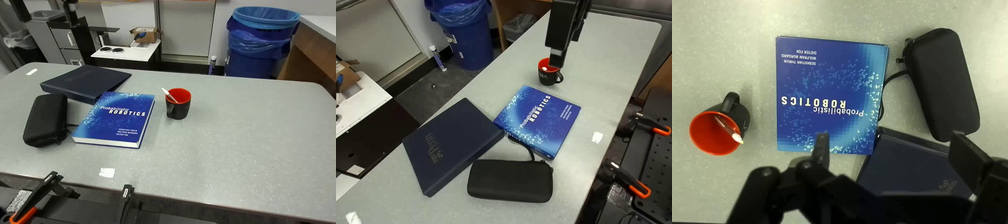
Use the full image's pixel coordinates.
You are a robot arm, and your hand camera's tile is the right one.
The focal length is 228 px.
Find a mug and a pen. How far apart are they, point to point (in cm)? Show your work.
Mug: at (713, 135), depth: about 46.5 cm
Pen: at (728, 128), depth: about 43.2 cm
Gap in the image plane: about 5.1 cm
Depth gap = 46.5 - 43.2 = 3.3 cm
Straight-line distance = sqrt(gap in the image plane^2 + depth gap^2) = sqrt(5.1^2 + 3.3^2) = 6.1 cm
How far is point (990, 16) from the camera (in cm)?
43.9
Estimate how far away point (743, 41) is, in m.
0.44
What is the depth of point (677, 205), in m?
0.57
